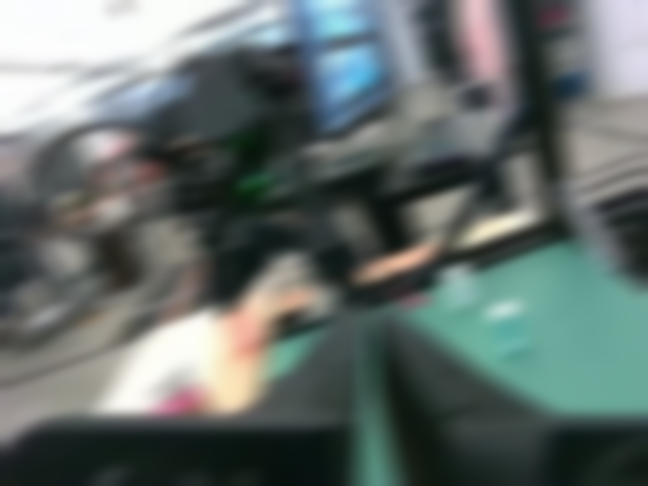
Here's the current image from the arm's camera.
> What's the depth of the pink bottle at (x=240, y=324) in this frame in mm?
471 mm
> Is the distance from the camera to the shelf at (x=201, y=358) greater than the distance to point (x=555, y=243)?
no
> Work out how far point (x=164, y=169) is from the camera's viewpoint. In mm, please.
395 mm
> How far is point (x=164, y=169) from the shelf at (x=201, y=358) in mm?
225 mm
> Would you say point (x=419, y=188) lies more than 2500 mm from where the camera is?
no
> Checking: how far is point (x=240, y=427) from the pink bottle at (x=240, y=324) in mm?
450 mm
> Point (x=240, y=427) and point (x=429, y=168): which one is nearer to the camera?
point (x=240, y=427)
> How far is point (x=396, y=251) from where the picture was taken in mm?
1195 mm
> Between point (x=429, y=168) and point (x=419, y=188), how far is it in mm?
54 mm
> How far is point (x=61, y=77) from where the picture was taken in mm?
4527 mm
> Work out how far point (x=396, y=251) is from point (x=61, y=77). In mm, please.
4758 mm
